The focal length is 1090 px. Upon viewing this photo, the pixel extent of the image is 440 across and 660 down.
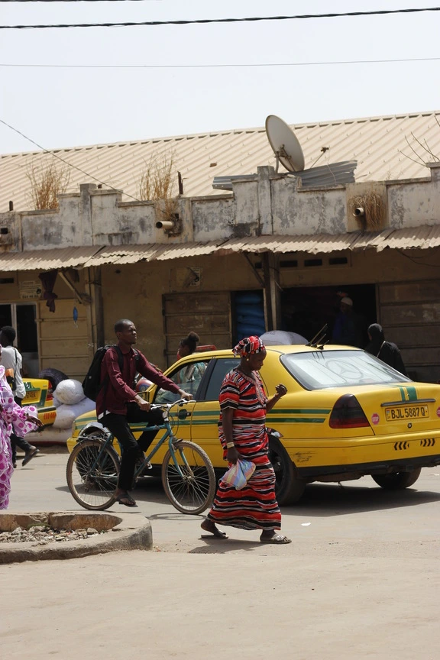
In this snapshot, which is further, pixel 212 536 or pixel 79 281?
pixel 79 281

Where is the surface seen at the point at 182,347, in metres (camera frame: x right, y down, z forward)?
(-0.50, 0.23, 14.52)

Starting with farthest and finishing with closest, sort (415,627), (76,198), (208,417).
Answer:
1. (76,198)
2. (208,417)
3. (415,627)

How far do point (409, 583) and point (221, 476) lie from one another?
16.5 feet

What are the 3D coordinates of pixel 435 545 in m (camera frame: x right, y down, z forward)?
(1.50, 1.50, 7.59)

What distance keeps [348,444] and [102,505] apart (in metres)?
2.47

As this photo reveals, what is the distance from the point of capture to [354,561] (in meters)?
6.89

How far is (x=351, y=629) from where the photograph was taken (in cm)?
499

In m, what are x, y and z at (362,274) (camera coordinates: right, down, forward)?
(2.58, -1.00, 19.69)

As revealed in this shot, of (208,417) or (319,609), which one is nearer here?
(319,609)

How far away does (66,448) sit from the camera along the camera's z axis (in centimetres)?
1788

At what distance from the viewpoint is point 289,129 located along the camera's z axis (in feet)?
64.1

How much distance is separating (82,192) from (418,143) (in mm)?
7314

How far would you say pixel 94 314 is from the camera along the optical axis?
20609 millimetres

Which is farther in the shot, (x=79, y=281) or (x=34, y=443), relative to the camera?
(x=79, y=281)

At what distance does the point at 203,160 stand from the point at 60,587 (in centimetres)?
1962

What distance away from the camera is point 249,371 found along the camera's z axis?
825 cm

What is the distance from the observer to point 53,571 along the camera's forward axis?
6.90 metres

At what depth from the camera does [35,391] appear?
679 inches

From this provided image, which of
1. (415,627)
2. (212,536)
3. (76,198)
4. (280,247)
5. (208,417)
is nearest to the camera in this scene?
(415,627)

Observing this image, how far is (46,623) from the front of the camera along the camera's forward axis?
17.8ft

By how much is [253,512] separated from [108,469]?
2638 millimetres

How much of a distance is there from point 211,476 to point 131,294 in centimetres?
1253
